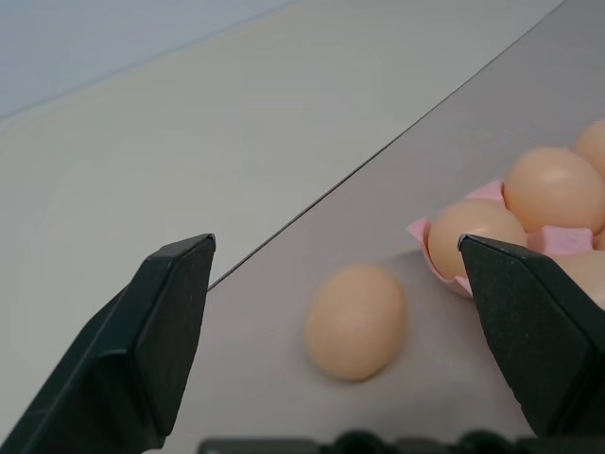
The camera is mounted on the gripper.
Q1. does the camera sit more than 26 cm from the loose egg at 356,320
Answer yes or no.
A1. No.

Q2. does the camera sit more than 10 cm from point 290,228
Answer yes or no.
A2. Yes.

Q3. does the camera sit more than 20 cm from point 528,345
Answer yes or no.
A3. No.

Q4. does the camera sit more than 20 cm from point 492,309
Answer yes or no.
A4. No.

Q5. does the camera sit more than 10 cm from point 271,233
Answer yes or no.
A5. Yes.

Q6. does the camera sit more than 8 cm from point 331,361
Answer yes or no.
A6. Yes.

